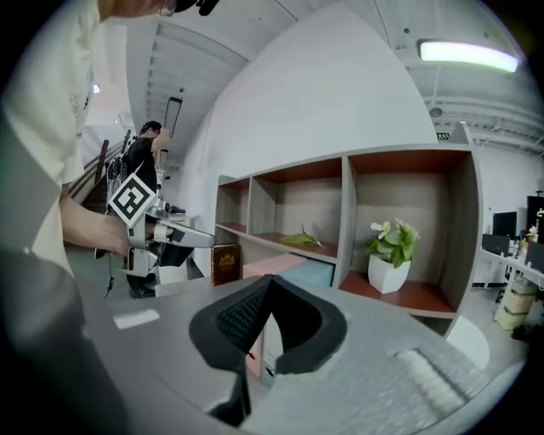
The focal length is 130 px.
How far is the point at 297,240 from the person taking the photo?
1.131ft

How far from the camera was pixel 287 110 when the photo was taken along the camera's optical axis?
50.5cm

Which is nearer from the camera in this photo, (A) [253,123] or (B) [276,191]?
(B) [276,191]

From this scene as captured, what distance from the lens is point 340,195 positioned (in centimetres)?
35.2

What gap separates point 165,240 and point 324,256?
0.291 m

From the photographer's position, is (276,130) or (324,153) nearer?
(324,153)

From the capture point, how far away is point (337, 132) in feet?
1.155

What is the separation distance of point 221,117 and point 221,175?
101.0 centimetres

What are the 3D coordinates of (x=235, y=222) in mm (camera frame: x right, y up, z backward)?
(-210, -52, -733)

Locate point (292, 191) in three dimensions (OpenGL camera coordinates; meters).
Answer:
(0.079, 0.082, -0.474)

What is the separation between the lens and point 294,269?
0.229 metres

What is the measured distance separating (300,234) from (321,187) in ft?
0.561

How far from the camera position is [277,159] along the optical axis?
0.541m

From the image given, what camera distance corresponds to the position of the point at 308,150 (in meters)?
0.433

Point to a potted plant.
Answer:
[390, 254]

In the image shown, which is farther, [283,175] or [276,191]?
[276,191]

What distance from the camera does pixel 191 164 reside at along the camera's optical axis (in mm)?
2079

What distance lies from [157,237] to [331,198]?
1.397 feet
